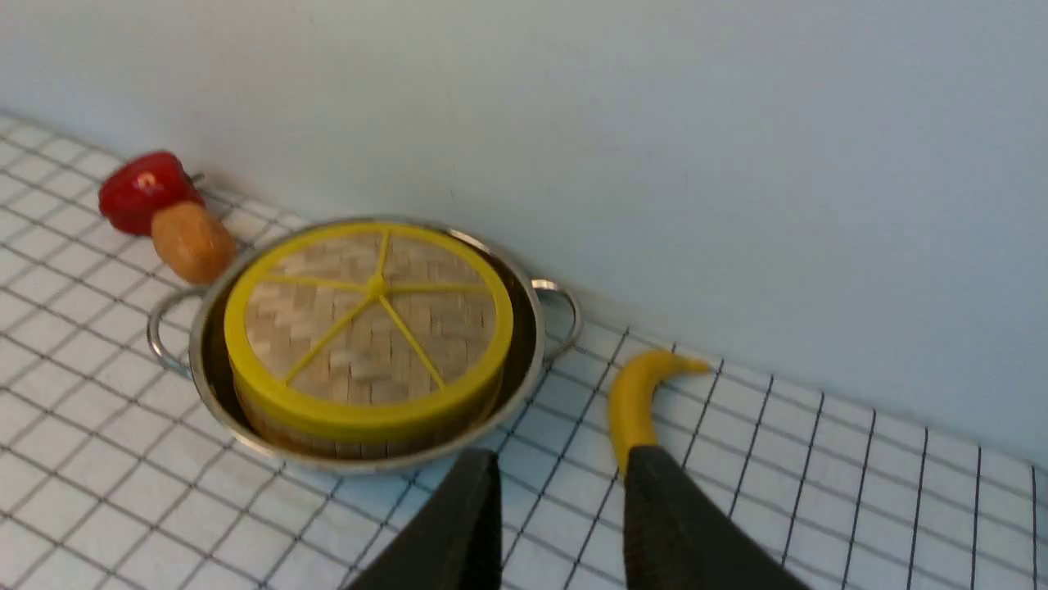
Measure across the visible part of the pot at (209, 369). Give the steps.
True size ≈ 27.6 cm
Edge pixels: (213, 415), (526, 273)
Size in the image = sqrt((526 - 213)^2 + (415 - 273)^2) = 344 px
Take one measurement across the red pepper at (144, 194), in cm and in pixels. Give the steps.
True size ≈ 8.3 cm
Edge pixels: (105, 216), (184, 173)
Size in the image = sqrt((184 - 105)^2 + (216 - 173)^2) = 90 px
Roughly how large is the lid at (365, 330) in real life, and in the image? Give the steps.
True size ≈ 22.0 cm
Edge pixels: (225, 330), (511, 330)
Size in the image = 511 - 225 = 286 px
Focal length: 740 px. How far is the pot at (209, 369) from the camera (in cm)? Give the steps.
Distance = focal length * true size / size in the image = 740 * 27.6 / 344 = 59.4 cm
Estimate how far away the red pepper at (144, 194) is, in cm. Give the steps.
Distance = focal length * true size / size in the image = 740 * 8.3 / 90 = 68.2 cm
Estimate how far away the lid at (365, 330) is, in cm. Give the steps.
Distance = focal length * true size / size in the image = 740 * 22.0 / 286 = 56.9 cm
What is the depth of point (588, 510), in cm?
59.0
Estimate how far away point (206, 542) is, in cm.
54.7
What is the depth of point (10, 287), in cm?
70.2
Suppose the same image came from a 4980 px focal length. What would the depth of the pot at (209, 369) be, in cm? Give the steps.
Distance = focal length * true size / size in the image = 4980 * 27.6 / 344 = 399.6 cm
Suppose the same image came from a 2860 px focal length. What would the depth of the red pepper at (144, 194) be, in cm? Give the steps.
Distance = focal length * true size / size in the image = 2860 * 8.3 / 90 = 263.8 cm
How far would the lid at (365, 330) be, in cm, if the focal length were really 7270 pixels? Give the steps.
Distance = focal length * true size / size in the image = 7270 * 22.0 / 286 = 559.2 cm
